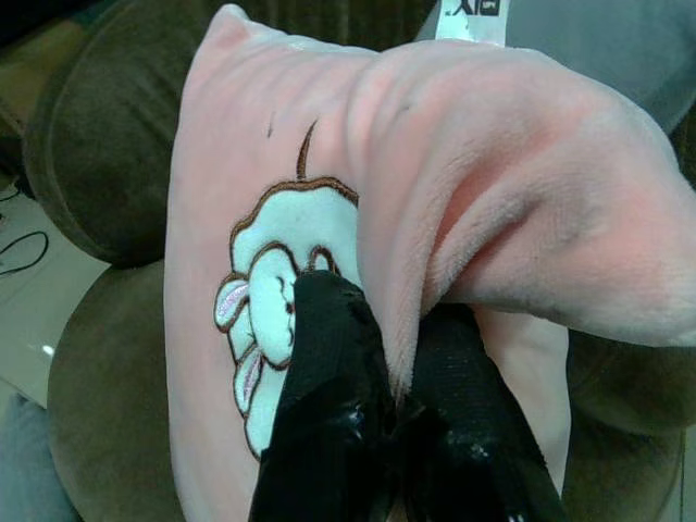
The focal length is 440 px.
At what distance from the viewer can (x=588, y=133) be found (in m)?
0.065

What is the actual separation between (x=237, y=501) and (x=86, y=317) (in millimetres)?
603

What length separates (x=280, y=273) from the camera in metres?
0.136

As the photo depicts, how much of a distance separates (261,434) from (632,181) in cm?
12.3

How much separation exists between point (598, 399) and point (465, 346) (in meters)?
0.375

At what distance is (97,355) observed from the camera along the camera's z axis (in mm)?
579

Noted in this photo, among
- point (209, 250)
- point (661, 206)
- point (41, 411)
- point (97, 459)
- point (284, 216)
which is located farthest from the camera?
point (41, 411)

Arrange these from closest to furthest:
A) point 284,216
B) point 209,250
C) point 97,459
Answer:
point 284,216
point 209,250
point 97,459

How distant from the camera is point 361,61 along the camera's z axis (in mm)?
140

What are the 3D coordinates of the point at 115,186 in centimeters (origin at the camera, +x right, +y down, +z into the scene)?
(-33.5, -10.3, 62.9)

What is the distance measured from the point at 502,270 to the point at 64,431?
2.052ft

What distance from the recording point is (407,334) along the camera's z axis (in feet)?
0.211

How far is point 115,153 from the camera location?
0.616m

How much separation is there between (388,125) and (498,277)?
37 millimetres

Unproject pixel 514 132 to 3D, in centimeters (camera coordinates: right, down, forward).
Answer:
(2.4, -1.9, 6.5)

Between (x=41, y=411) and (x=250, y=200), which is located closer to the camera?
(x=250, y=200)

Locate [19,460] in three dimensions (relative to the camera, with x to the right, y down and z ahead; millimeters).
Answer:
(-417, 255, 556)

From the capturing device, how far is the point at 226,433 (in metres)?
0.162

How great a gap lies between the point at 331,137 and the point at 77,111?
2.031 ft

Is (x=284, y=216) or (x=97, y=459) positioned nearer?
(x=284, y=216)

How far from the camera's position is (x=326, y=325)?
6.9cm

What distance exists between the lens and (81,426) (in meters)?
0.520
